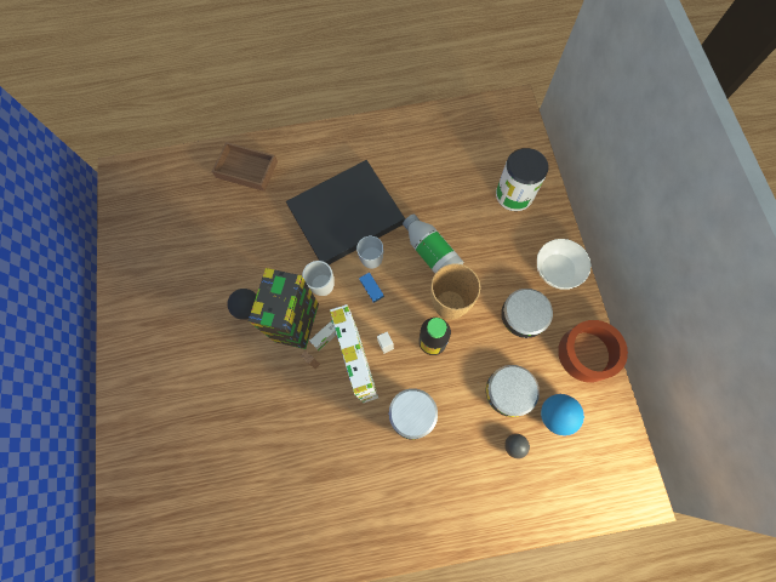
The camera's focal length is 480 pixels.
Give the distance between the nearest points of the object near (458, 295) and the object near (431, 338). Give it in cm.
1cm.

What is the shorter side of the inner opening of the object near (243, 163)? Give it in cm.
6cm.

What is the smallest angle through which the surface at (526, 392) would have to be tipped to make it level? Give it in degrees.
0 deg.

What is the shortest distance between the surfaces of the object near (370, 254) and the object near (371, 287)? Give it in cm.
1cm.

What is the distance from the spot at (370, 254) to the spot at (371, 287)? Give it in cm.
7cm.

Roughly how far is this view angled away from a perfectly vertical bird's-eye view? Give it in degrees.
18 deg.

